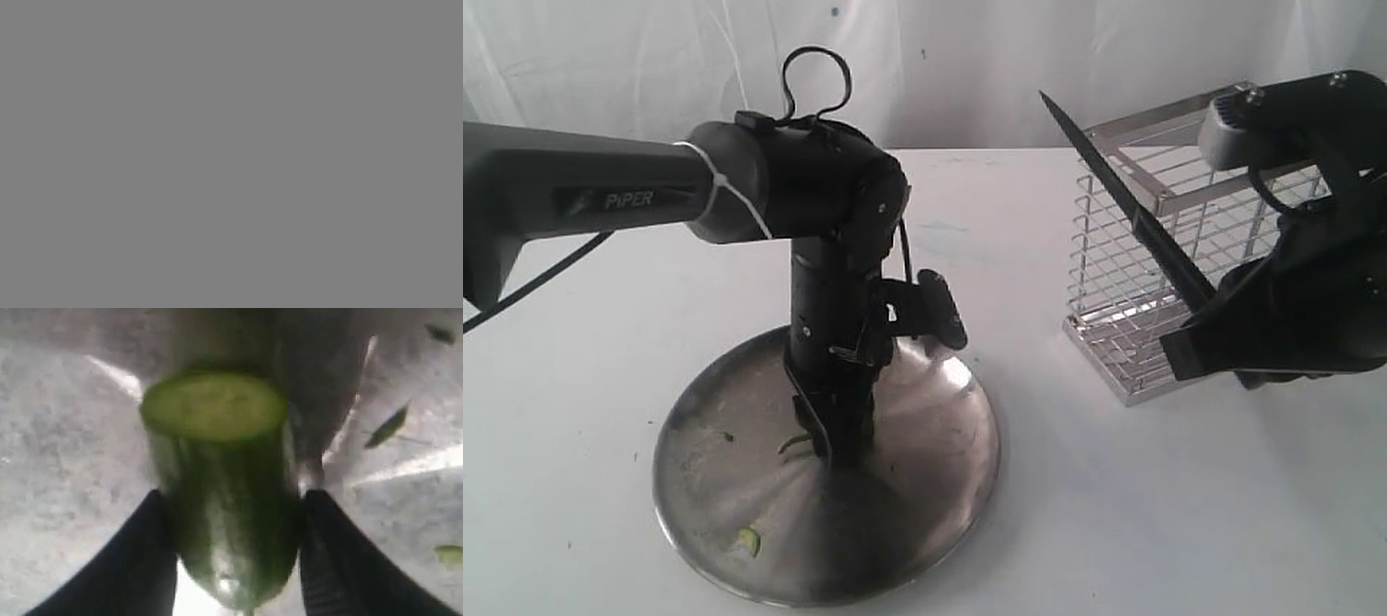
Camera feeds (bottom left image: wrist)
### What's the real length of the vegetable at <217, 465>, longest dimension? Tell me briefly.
That's around 4.7 cm.

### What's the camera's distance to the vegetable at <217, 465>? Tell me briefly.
The vegetable at <217, 465> sits about 9.4 cm away.

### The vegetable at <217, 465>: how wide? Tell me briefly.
Something like 2.3 cm.

